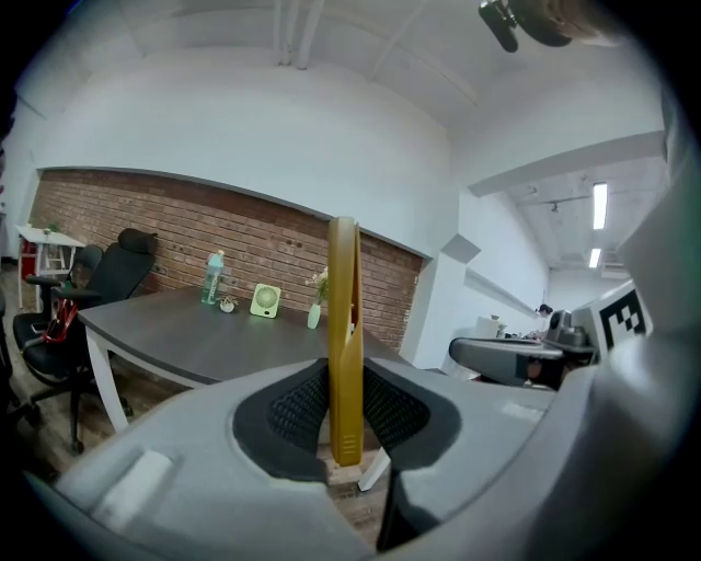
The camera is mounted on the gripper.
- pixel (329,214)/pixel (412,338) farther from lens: pixel (412,338)
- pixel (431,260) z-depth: 1.372 metres
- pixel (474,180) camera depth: 1.151 metres
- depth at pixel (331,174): 1.018 metres
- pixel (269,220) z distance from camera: 1.029 metres
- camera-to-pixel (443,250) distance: 1.288 metres
